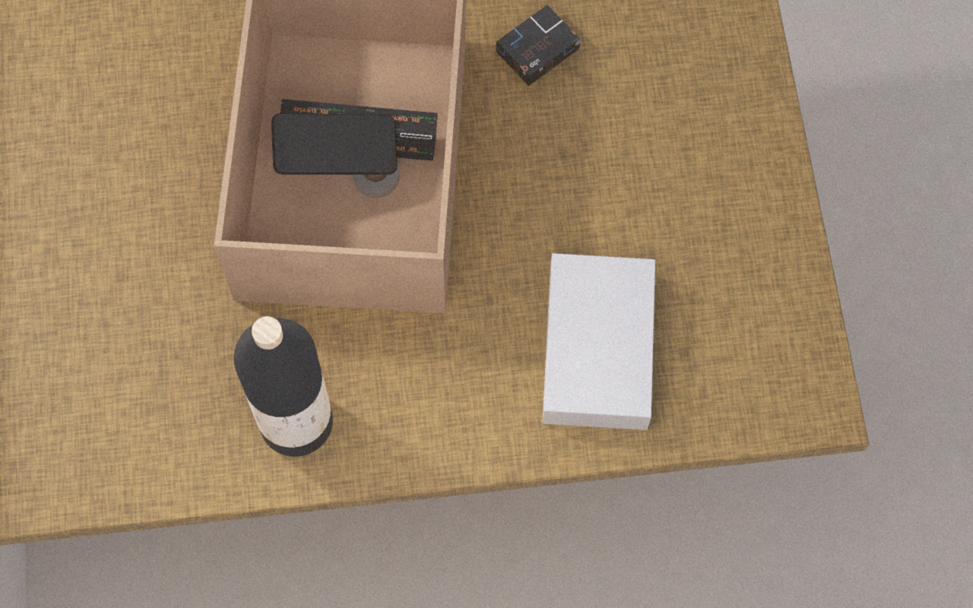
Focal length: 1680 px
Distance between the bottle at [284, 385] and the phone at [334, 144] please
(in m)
0.39

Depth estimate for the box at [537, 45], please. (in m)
2.16

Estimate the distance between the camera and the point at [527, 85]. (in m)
2.17

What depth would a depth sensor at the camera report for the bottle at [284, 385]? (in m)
1.76

